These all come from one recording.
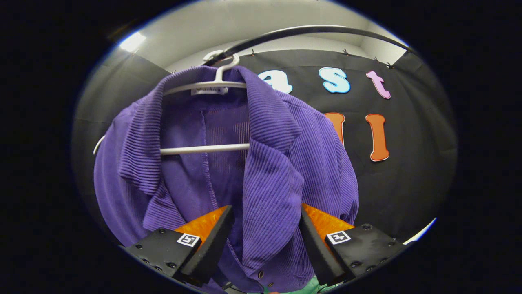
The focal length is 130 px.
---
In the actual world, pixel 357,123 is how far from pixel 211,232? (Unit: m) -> Around 0.772 metres
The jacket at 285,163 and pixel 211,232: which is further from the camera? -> The jacket at 285,163
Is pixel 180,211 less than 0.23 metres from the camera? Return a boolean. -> True
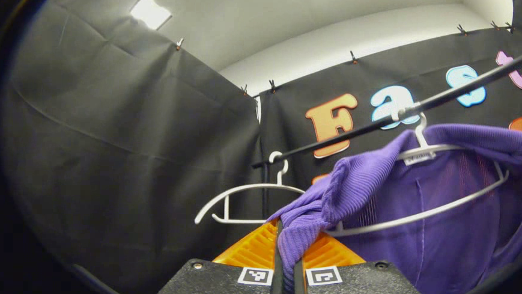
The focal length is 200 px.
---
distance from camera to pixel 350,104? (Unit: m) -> Around 0.808 metres
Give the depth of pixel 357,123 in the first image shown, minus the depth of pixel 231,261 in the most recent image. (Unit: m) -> 0.472 metres
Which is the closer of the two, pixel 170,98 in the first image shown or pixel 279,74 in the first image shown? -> Pixel 170,98 in the first image shown
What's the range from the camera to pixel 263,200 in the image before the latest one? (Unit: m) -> Around 0.115 metres
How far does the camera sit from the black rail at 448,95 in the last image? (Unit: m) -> Around 0.163 metres
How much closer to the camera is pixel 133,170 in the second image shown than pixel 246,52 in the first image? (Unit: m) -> 0.268 metres
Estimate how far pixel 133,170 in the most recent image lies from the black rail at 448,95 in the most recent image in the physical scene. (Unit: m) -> Around 0.803 metres
